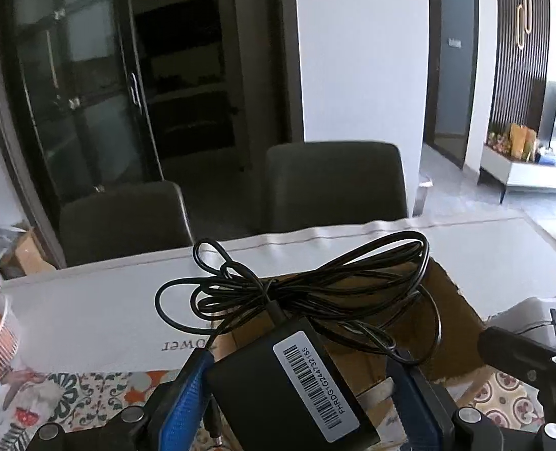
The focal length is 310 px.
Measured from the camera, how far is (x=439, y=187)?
2417mm

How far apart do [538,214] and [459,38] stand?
2.114 meters

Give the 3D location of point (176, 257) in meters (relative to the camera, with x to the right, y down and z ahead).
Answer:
(-0.208, 0.060, 0.616)

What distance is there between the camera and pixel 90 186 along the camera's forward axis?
1519 mm

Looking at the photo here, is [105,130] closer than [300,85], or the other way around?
[300,85]

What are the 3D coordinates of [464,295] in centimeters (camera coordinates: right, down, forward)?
(31.1, 10.8, 44.8)

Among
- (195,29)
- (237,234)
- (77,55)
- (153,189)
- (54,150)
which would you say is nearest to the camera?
(153,189)

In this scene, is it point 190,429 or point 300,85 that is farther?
point 300,85

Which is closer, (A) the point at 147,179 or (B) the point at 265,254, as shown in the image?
(B) the point at 265,254

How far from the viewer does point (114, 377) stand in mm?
380

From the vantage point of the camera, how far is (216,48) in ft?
8.734

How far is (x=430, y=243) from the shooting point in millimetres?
574

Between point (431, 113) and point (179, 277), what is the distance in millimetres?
3661

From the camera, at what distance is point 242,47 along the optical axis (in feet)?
4.356

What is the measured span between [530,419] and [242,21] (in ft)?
5.441

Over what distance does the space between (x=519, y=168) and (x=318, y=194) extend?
2149mm

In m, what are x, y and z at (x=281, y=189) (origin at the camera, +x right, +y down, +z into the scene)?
(0.007, -0.092, 0.785)

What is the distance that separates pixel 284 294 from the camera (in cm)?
11.9

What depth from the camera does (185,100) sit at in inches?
115.81

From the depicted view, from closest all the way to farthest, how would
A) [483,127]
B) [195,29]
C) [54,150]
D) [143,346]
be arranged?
[143,346] < [54,150] < [483,127] < [195,29]

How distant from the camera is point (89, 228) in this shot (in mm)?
669

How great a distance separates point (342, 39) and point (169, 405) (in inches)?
55.28
